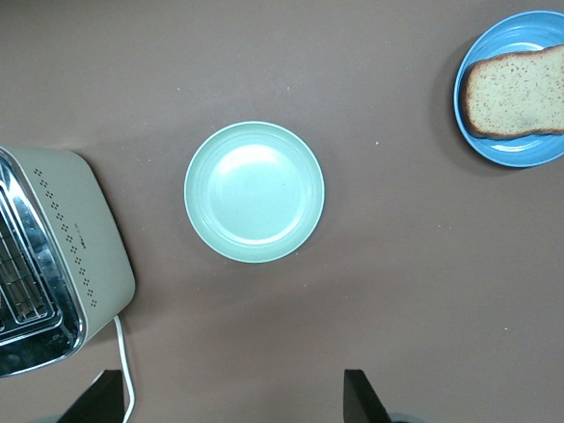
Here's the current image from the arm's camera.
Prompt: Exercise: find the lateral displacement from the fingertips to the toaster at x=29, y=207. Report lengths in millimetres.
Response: 225 to the left

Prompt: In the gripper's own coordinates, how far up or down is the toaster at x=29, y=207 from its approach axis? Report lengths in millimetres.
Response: 72 up

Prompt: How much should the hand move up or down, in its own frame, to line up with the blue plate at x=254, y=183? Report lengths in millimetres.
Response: 105 up

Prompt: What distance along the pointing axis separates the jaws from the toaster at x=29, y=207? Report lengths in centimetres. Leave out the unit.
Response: 22.2

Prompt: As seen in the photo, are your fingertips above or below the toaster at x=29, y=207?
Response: below

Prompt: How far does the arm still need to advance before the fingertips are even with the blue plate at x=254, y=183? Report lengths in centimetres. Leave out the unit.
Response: 39.0

